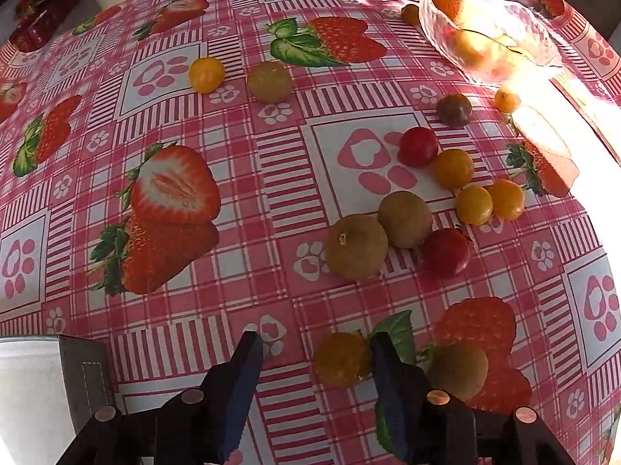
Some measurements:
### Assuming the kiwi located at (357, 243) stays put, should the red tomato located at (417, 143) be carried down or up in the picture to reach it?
Down.

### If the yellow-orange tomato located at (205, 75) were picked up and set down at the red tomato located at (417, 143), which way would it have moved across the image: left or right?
Right.

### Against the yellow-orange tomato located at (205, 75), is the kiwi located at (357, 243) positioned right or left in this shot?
Right.

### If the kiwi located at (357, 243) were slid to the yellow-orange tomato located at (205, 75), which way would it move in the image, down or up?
Up.

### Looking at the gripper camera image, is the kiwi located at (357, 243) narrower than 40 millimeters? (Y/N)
Y.

